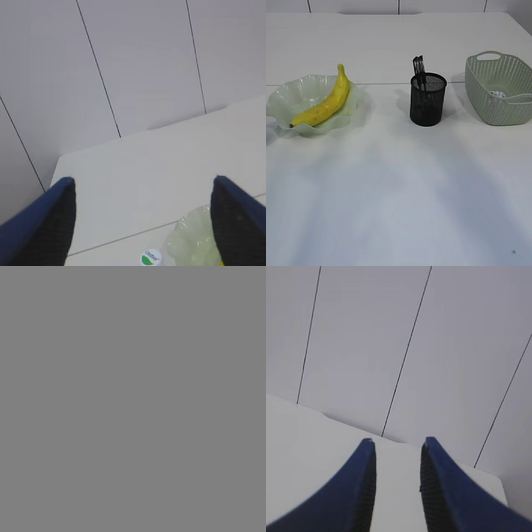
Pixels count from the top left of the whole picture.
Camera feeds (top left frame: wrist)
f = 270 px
The straight-line distance between the gripper tips and the white bottle cap at <151, 257> is eleven inches.
